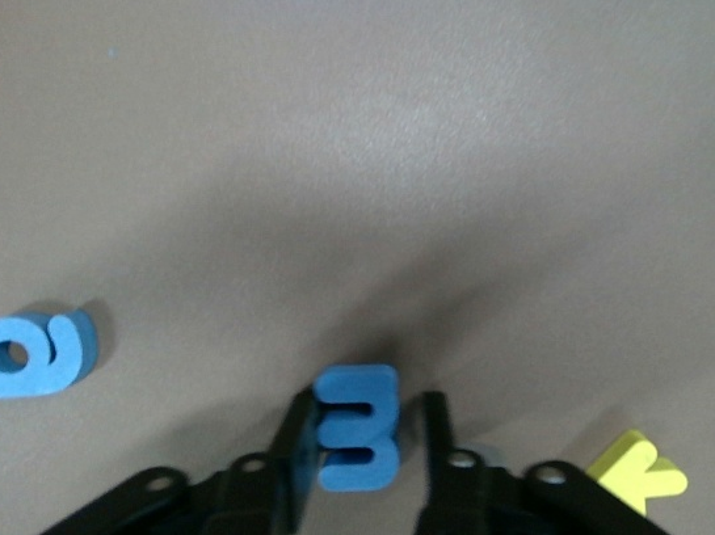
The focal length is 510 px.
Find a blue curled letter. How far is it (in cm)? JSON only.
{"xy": [32, 354], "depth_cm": 14.4}
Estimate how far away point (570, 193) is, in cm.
15.1
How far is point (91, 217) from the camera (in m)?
0.148
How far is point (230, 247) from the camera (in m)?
0.150
